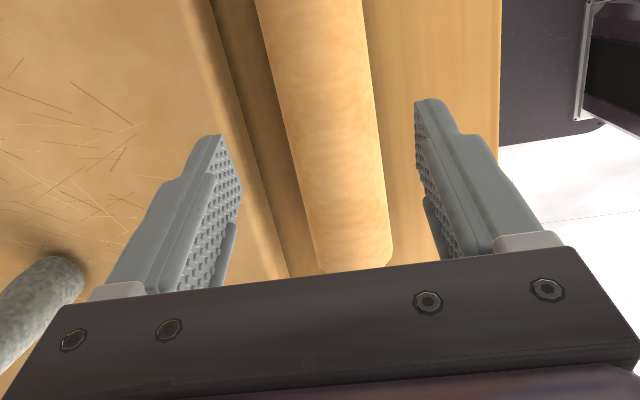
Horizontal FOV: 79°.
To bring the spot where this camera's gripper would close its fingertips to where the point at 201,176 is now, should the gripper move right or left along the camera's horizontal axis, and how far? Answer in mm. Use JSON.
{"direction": "left", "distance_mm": 39}

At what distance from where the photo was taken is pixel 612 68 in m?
0.783

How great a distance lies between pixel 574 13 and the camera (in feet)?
2.736

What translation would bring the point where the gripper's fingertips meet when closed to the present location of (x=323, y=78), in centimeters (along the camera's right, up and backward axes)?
(0.1, 4.2, -4.5)

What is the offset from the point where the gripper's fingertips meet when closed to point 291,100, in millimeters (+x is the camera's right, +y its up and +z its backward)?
(-16, 34, -57)

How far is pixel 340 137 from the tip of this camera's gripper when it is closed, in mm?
63

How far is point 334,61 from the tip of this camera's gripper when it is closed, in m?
0.066

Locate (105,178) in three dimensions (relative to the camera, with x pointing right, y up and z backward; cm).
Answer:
(-13.7, 1.4, -24.7)

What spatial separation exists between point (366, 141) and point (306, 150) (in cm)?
3.5

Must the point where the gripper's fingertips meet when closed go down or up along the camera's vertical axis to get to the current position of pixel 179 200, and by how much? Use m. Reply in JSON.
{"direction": "down", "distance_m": 0.020}

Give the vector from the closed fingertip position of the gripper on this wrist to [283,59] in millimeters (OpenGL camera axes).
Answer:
(-19, 52, -47)

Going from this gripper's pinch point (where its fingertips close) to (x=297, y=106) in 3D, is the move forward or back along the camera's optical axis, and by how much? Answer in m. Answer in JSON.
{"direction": "forward", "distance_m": 0.056}

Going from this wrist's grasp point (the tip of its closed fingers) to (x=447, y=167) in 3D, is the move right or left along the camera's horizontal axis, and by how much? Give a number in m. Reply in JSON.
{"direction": "right", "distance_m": 0.034}

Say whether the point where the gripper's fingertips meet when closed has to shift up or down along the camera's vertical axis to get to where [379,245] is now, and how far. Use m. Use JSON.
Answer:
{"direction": "down", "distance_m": 0.050}

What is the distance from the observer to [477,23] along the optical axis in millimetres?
231

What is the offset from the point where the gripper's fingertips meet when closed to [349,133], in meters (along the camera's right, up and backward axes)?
(0.016, 0.017, -0.060)

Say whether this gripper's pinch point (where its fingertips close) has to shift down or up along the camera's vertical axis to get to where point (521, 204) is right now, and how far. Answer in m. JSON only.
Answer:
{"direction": "down", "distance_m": 0.021}

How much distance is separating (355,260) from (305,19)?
145mm

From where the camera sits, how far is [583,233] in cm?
137.5
